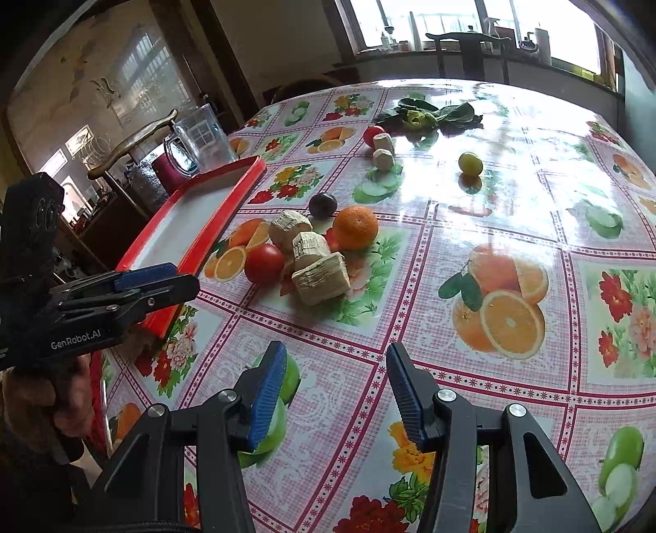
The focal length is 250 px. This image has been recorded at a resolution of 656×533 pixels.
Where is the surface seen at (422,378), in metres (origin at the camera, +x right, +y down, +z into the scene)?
(0.033, 0.036, 0.087)

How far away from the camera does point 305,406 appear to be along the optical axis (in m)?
0.136

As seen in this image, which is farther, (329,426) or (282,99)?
(282,99)

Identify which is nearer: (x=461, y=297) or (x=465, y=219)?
(x=461, y=297)

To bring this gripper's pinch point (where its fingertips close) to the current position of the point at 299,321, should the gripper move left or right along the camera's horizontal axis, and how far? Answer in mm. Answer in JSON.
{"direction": "left", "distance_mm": 26}

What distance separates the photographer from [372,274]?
18.3 cm

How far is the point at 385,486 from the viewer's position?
0.317 ft

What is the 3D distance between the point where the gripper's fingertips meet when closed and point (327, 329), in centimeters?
3.7

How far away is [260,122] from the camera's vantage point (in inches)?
18.90

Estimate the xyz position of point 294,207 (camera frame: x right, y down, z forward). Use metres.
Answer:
(-0.044, -0.083, 0.268)

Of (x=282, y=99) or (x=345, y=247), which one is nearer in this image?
(x=345, y=247)

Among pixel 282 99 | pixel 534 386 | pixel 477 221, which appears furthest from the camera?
pixel 282 99

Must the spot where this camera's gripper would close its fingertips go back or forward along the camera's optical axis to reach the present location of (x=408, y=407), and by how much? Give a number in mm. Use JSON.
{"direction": "back", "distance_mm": 50}

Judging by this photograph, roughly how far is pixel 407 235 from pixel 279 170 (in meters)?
0.252

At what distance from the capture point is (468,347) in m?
0.130

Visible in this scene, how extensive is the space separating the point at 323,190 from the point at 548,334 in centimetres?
25.8

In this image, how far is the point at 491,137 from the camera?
251 mm

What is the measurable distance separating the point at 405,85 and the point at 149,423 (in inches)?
23.01

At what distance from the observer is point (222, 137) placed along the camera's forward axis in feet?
1.232

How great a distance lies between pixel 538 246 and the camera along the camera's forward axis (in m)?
0.150

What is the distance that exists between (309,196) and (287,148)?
201mm

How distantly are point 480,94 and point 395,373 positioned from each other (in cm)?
49.8

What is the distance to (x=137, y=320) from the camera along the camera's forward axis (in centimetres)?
11.2

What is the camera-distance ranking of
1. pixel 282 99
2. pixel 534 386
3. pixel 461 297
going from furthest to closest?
pixel 282 99
pixel 461 297
pixel 534 386

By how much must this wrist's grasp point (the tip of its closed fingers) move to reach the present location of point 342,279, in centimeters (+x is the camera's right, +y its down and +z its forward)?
(0.4, -3.9, 3.2)

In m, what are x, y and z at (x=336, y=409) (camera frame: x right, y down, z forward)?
(0.001, 0.073, 0.131)

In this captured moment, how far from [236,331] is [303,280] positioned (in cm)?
7.3
